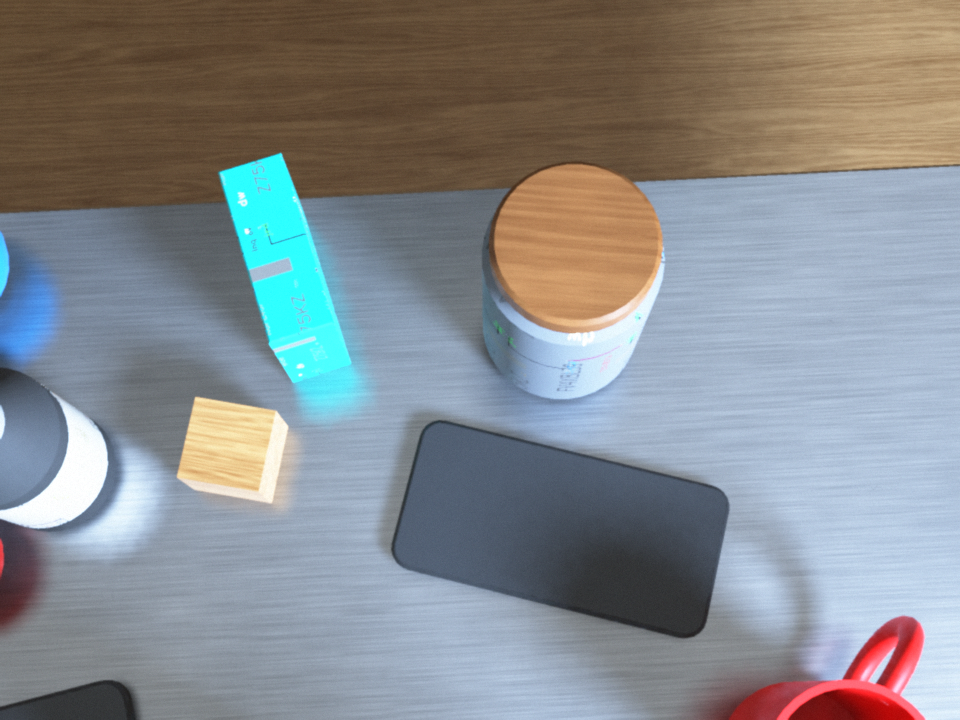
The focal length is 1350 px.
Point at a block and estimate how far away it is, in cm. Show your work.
Location: (233, 450)
Opposite edges: (185, 440), (280, 459)
Apparent size = √((280 - 185)² + (459 - 440)²) = 97 px
Actual size ≈ 4.5 cm
Depth = focal length × actual size / apparent size = 1350 × 4.5 / 97 = 62.6 cm
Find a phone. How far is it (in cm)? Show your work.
Location: (561, 529)
Opposite edges: (406, 489), (717, 567)
Apparent size = √((717 - 406)² + (567 - 489)²) = 321 px
Actual size ≈ 14.6 cm
Depth = focal length × actual size / apparent size = 1350 × 14.6 / 321 = 61.4 cm
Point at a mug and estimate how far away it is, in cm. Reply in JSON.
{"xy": [856, 692], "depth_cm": 53.7}
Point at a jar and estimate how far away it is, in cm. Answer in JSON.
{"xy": [569, 278], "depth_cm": 52.0}
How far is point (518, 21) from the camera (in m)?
1.381
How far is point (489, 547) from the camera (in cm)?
61.3
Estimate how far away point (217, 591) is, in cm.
61.7
